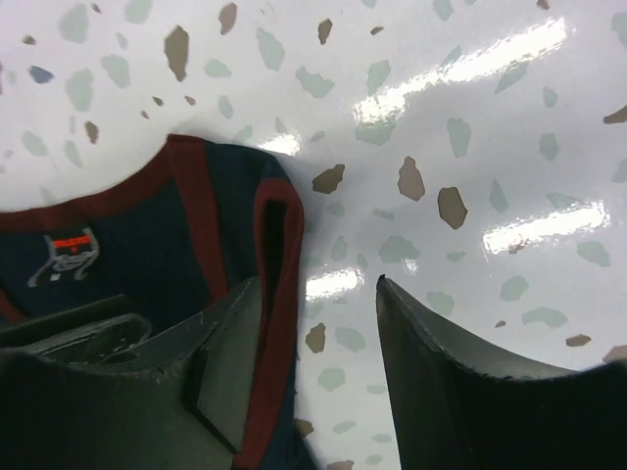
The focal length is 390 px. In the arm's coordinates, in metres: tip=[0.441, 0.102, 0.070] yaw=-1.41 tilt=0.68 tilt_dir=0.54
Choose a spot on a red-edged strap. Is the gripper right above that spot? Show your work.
Red-edged strap: pixel (279, 225)
Spot straight below the gripper: (349, 249)
Gap right in the picture ≈ -0.034 m
Gap up in the picture ≈ 0.013 m
Picture right, in the arm's axes = (cos(yaw), sin(yaw)) = (cos(-1.41), sin(-1.41)) = (0.160, -0.987)
Picture up, in the arm's axes = (-sin(yaw), cos(yaw)) = (0.987, 0.160)
Move = gap right × picture right + gap up × picture up = -0.034 × (0.160, -0.987) + 0.013 × (0.987, 0.160) = (0.007, 0.036) m
Target = tip + move = (0.441, 0.102) + (0.007, 0.036) = (0.448, 0.138) m
Distance to move = √(0.007² + 0.036²) = 0.037 m
Lined up (within 0.02 m)? 0.037 ≥ 0.02, so no
